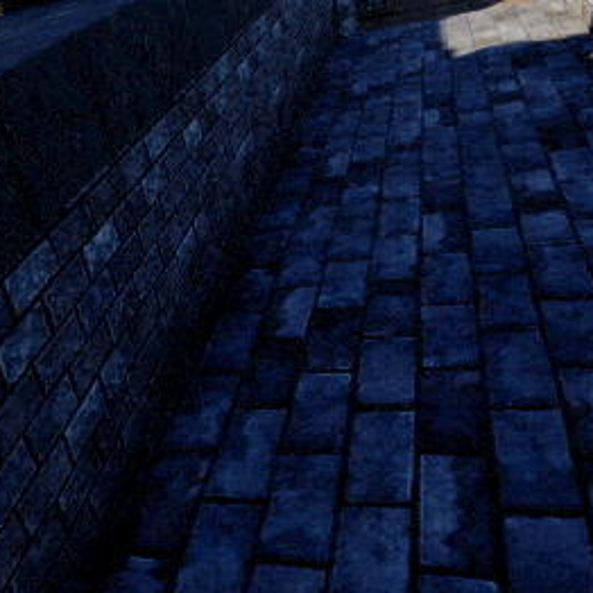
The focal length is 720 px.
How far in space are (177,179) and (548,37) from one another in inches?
219

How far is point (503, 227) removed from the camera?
4.32 metres

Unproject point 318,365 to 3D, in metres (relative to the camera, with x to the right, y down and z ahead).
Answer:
(0.08, 0.31, 3.46)

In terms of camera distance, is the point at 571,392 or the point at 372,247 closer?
the point at 571,392

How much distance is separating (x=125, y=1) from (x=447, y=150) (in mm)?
3003

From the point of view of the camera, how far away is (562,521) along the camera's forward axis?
8.29 feet

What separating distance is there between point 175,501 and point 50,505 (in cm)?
62

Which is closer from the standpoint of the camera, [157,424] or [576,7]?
[157,424]

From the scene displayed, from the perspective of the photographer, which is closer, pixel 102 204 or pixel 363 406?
pixel 102 204

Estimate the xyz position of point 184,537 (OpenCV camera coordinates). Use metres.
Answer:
(-0.43, 0.88, 2.68)

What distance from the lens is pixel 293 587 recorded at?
7.96 feet

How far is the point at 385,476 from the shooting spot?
2783mm

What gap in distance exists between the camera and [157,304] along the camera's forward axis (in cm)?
326

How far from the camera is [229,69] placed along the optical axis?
4646 millimetres

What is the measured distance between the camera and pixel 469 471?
9.09 feet

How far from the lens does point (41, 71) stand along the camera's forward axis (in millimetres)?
2385

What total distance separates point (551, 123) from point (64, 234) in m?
4.25

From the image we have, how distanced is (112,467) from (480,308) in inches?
74.4

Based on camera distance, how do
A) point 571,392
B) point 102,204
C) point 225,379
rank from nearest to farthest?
1. point 102,204
2. point 571,392
3. point 225,379

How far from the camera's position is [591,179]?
15.2 ft

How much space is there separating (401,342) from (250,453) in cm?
94

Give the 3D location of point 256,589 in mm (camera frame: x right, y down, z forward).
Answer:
(-146, 950, 2435)

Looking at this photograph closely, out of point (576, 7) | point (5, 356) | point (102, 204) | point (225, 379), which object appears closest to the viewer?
point (5, 356)
